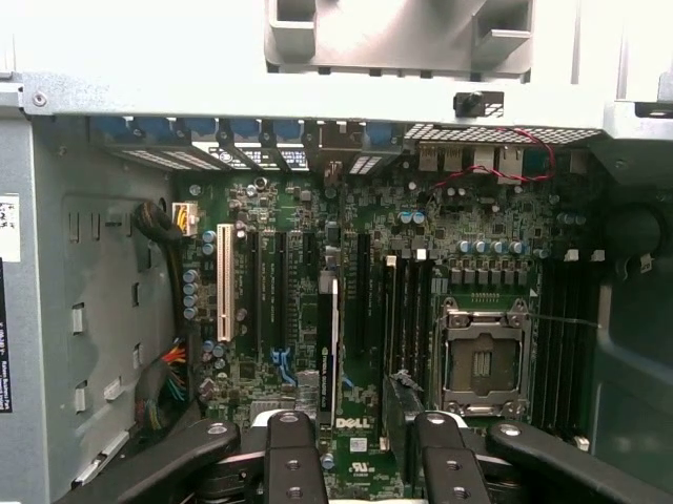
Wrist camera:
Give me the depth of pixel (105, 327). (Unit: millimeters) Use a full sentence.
The distance between the lens and pixel (105, 327) is 217 millimeters.
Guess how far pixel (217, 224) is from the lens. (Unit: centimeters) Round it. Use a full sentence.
The camera is separated from pixel (217, 224) by 31 centimeters.
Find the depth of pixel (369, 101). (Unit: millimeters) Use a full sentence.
Seen from the camera, pixel (369, 101) lies at a depth of 157 millimeters.
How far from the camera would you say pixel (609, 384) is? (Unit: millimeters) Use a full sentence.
Pixel (609, 384) lies at roughly 311 millimeters from the camera.
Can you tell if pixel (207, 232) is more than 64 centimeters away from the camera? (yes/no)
No.
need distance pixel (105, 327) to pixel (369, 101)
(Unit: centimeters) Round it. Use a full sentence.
The estimated distance from pixel (369, 101) to pixel (105, 327) is 18 centimeters.
